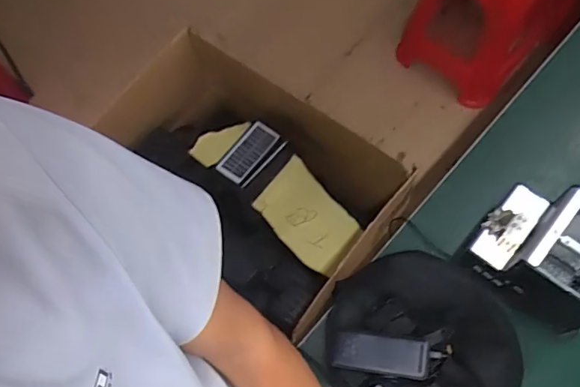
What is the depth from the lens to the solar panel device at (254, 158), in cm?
104.6
